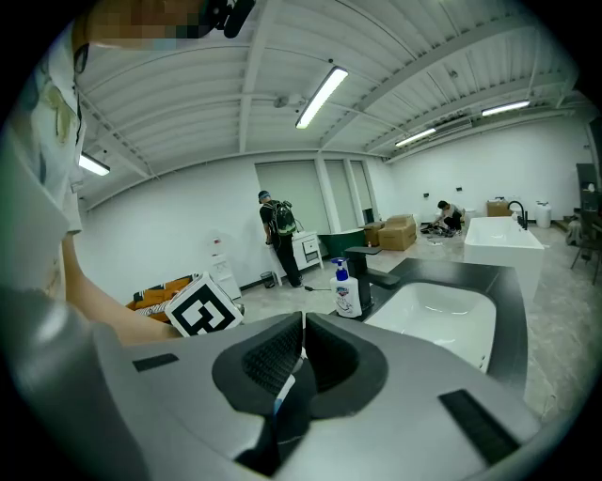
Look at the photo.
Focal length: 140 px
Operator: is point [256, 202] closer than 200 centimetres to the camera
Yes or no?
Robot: no
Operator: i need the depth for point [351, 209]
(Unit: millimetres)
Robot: 4228 millimetres
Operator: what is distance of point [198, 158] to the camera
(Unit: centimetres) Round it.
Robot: 223 centimetres
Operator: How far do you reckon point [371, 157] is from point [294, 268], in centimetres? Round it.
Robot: 474 centimetres
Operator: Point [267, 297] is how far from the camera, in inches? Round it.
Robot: 94 inches
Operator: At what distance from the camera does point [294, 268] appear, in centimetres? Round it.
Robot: 253 centimetres
